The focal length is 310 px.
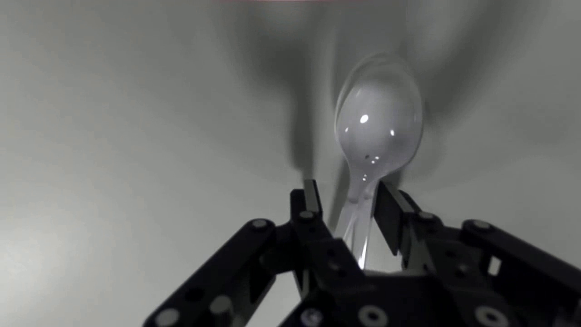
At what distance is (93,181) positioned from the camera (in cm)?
19.6

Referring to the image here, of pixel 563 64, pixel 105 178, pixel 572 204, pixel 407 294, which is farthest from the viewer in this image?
pixel 105 178

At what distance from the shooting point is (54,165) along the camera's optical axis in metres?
0.196

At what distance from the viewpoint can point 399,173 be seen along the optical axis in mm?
165

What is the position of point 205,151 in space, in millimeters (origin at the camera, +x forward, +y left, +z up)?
(177, 45, 7)

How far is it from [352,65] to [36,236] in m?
0.242

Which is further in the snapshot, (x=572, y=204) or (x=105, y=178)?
(x=105, y=178)

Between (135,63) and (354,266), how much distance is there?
0.490 ft

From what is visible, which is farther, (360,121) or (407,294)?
(360,121)

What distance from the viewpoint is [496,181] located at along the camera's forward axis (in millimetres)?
158

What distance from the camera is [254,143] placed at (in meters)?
0.171

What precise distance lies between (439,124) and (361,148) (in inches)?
1.54

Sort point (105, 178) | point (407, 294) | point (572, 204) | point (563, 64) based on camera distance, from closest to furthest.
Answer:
point (407, 294)
point (563, 64)
point (572, 204)
point (105, 178)

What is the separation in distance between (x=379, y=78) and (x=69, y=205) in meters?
0.209

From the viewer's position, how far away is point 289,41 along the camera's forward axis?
149 mm

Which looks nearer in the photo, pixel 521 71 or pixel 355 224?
pixel 521 71

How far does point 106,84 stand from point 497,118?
0.201 meters

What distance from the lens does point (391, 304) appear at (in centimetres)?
7.4

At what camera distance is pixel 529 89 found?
14.1cm

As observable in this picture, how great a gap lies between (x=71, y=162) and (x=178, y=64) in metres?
0.098

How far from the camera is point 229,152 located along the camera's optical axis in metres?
0.175

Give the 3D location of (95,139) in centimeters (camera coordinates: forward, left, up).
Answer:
(18.5, 11.3, 1.4)

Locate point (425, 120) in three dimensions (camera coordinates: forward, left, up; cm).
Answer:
(15.3, -6.8, 2.1)
